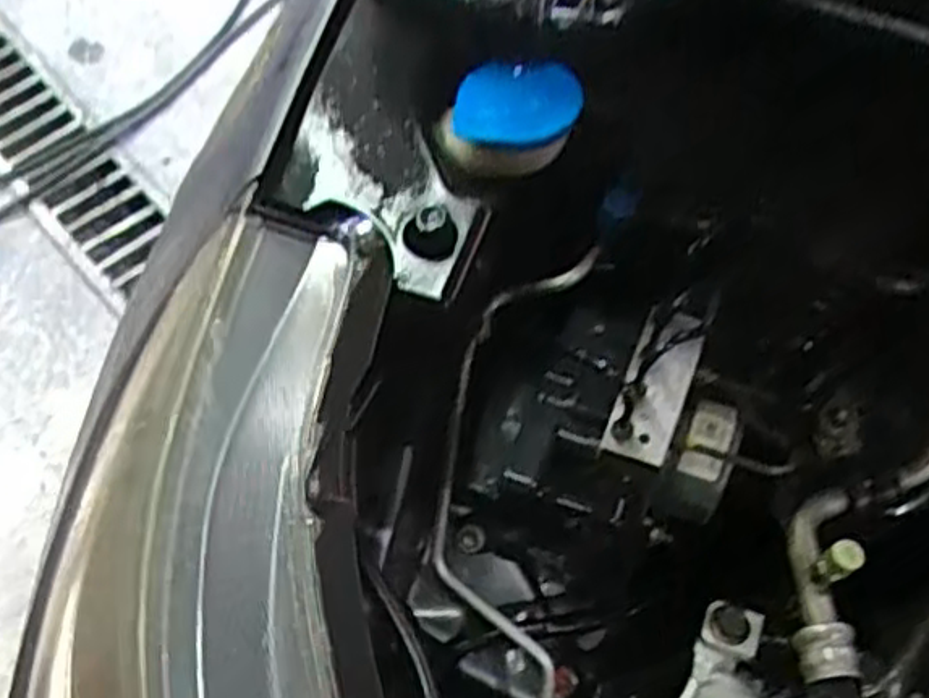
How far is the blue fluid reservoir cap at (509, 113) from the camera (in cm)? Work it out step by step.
Opposite edges: (441, 118), (579, 117)
Physical size ≈ 6.6 cm
Size in pixels = √((579 - 441)² + (118 - 117)²) = 138 px
Focal length ≈ 1020 px
Depth = focal length × physical size / size in pixels = 1020 × 6.6 / 138 = 48.8 cm
